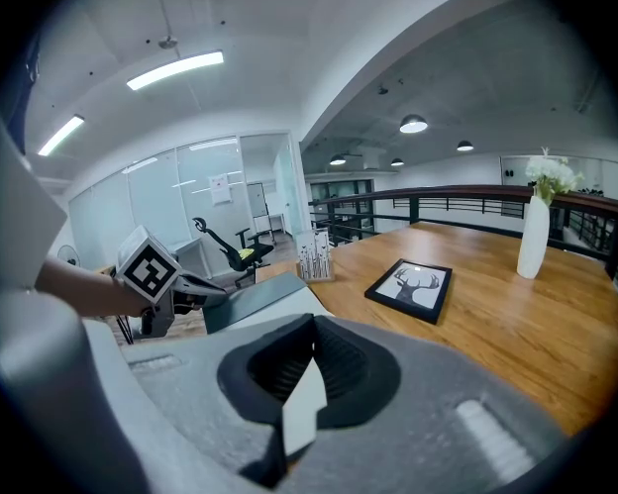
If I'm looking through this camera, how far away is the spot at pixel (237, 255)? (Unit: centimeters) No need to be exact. approx. 179 centimeters
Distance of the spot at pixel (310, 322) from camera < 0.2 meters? yes
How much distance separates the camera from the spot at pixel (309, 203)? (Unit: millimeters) approx. 2971 millimeters
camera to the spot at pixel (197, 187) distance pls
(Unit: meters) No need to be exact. approx. 2.10 meters
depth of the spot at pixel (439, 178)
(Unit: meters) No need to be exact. approx. 4.05 meters
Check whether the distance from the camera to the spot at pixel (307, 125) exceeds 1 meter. yes
